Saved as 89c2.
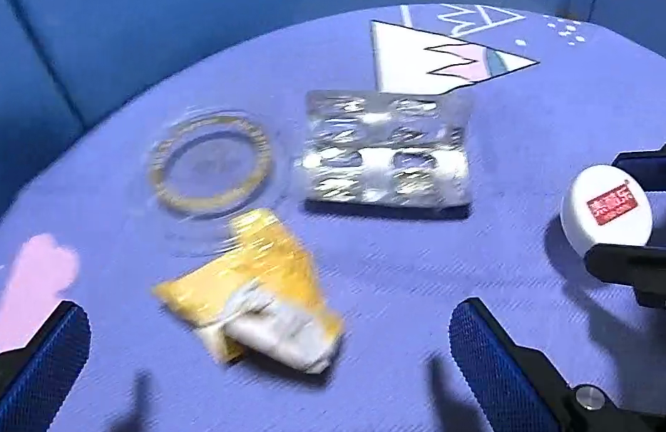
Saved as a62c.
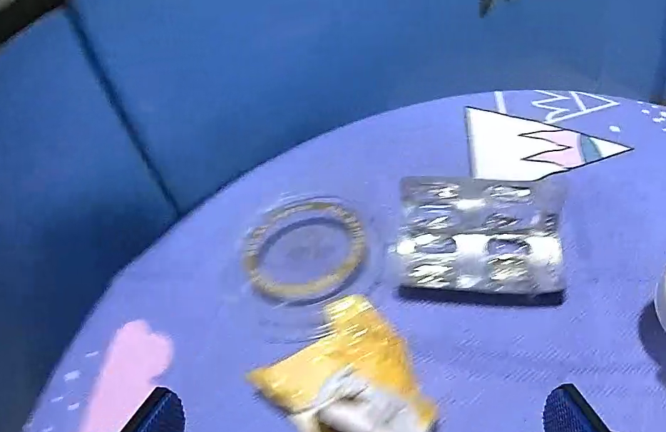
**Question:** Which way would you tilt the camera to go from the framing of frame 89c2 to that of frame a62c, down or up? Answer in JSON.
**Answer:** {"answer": "up"}

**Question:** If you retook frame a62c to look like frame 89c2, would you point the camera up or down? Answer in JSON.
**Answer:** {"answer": "down"}

